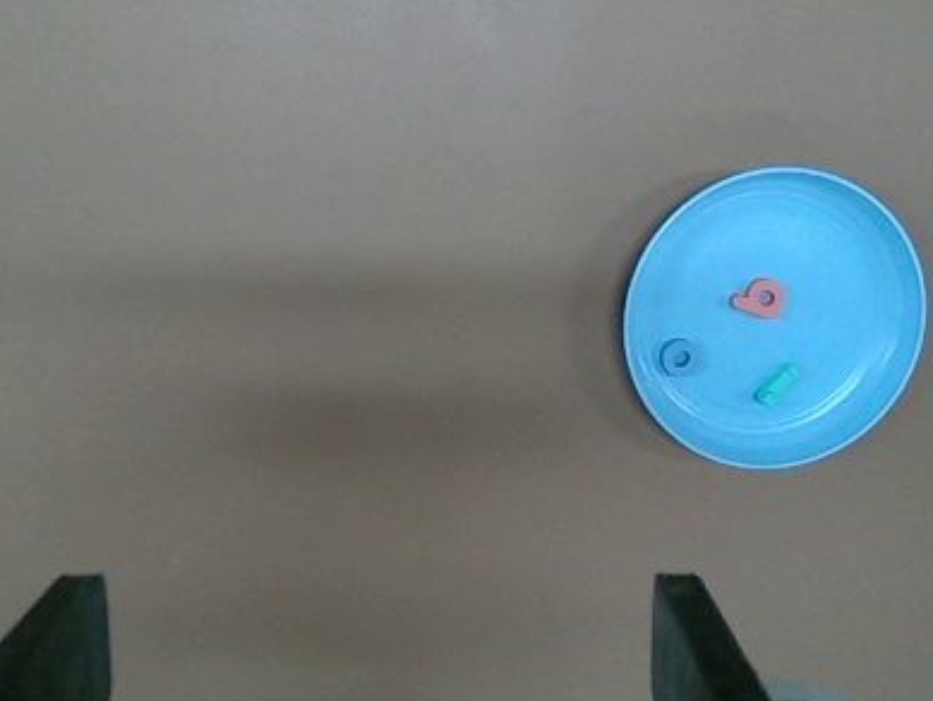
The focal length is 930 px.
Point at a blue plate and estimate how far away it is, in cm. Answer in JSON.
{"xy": [756, 390], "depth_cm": 61.8}
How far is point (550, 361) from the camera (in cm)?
61.6
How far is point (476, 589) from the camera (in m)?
0.64
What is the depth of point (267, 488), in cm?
62.0
